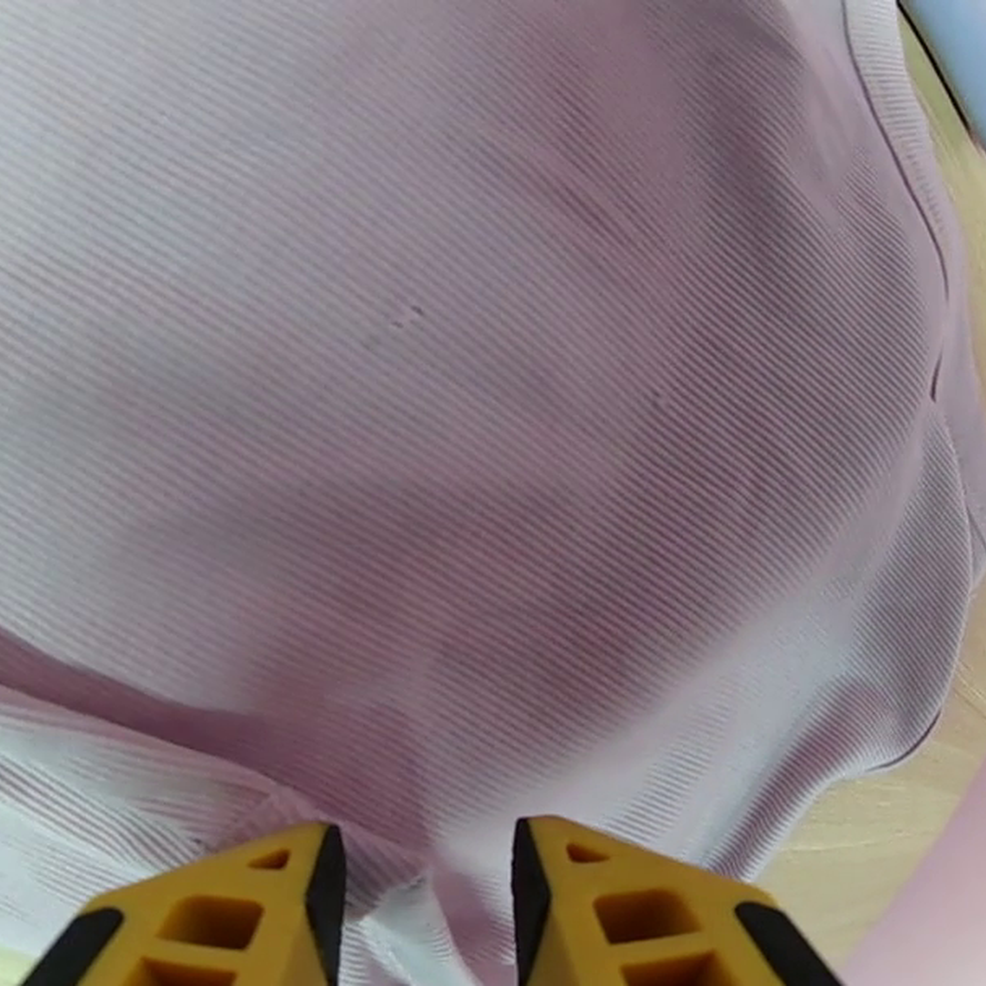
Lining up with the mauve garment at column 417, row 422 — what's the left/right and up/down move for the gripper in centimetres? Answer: left: 0 cm, up: 5 cm
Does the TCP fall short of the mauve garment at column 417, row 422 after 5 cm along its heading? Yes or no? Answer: no
